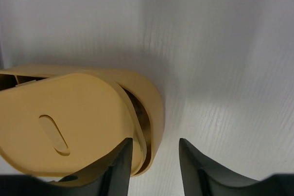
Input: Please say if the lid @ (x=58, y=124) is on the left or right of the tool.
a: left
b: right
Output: a: left
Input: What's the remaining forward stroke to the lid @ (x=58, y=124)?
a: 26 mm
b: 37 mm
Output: a: 26 mm
